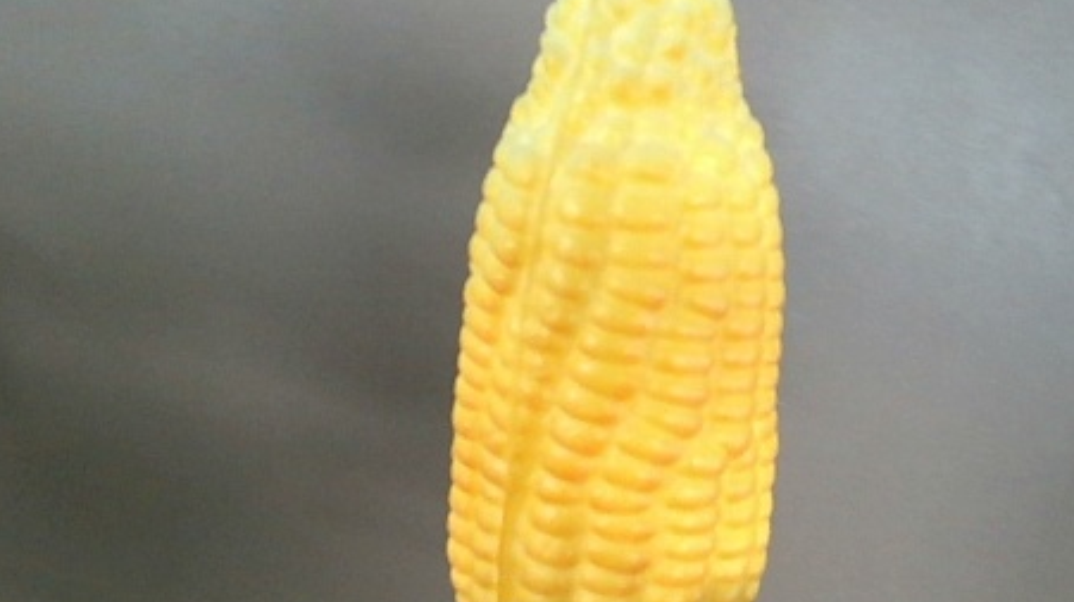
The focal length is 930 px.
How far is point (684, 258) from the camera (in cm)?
10.6
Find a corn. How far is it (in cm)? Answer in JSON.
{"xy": [620, 348], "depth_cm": 10.9}
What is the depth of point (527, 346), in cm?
11.3
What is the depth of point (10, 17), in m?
0.355
